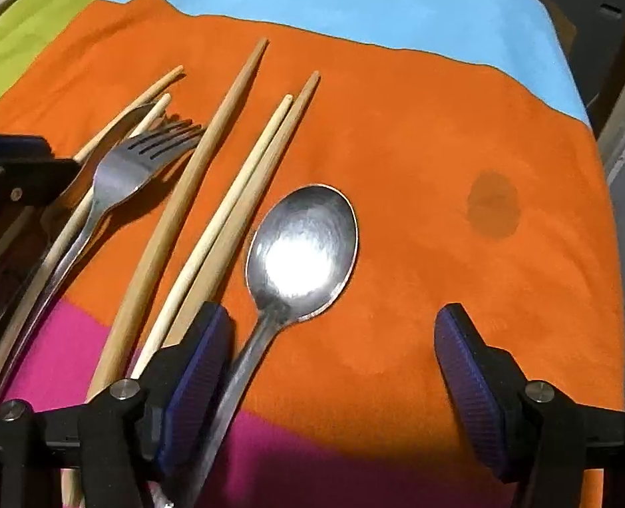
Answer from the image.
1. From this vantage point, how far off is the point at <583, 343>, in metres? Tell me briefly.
It's 0.115 m away.
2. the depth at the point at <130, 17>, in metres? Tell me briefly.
I'd estimate 0.220 m.
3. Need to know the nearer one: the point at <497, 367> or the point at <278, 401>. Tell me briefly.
The point at <497, 367> is nearer.
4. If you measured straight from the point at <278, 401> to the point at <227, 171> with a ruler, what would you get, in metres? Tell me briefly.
My estimate is 0.090 m.
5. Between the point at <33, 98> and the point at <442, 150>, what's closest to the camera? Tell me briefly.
the point at <442, 150>
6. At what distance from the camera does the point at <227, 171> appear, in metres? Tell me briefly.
About 0.156 m.
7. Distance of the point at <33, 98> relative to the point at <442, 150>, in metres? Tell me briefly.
Best guess: 0.226 m.
